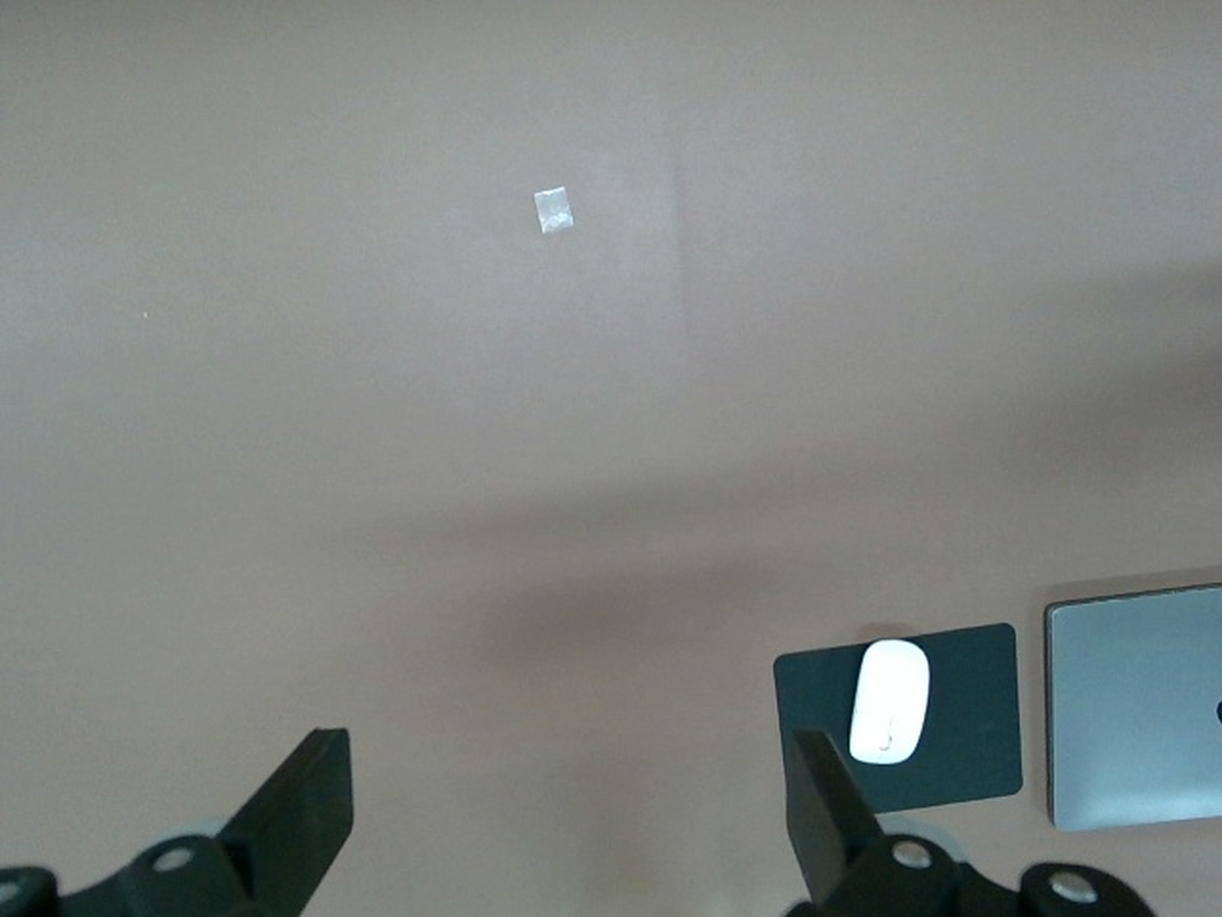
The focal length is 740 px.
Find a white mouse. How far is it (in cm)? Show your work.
Pixel: (892, 682)
Edge pixels: (855, 697), (925, 708)
Span in the image = √((925 − 855)² + (708 − 697)²) = 71 px
Actual span ≈ 5.9 cm
Depth = focal length × actual span / span in the image = 740 × 5.9 / 71 = 61.5 cm
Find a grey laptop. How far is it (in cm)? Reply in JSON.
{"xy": [1135, 660], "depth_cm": 62.0}
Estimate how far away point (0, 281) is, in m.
0.56
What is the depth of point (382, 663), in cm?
62.3
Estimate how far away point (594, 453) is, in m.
0.59
